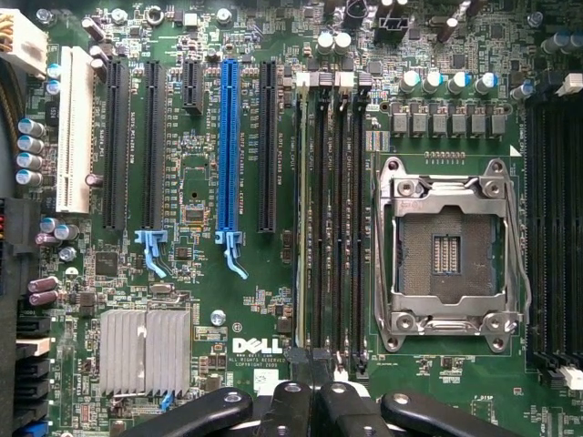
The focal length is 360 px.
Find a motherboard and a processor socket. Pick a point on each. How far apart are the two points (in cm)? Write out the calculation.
Motherboard: pixel (256, 309), depth ≈ 19.3 cm
Processor socket: pixel (450, 250), depth ≈ 19.1 cm
Gap in the image plane ≈ 10.8 cm
Depth gap = 19.3 − 19.1 = 0.2 cm
Distance = √(gap in the image plane² + depth gap²) = √(10.8² + 0.2²) = 10.8 cm
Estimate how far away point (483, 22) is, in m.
0.197
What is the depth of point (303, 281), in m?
0.189
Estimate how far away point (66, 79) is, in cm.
18.4
